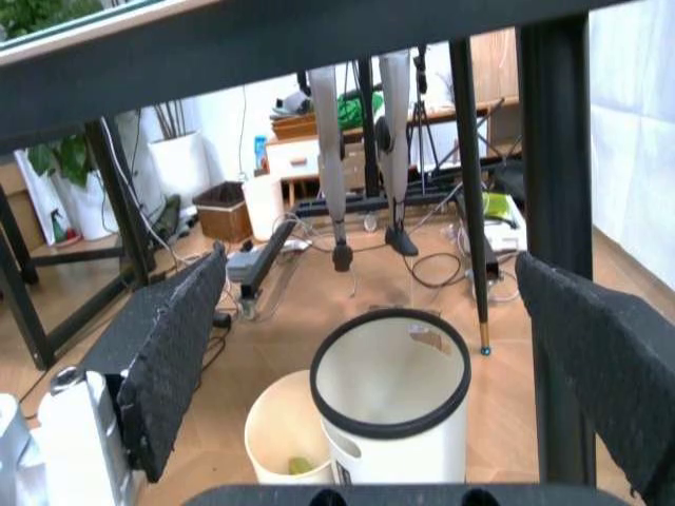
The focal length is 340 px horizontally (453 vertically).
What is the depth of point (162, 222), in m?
2.351
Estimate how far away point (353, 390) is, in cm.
58.4
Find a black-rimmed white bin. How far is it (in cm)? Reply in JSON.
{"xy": [390, 376], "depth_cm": 60.7}
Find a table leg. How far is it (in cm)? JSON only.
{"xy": [554, 46], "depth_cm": 22.1}
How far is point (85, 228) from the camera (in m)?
2.711
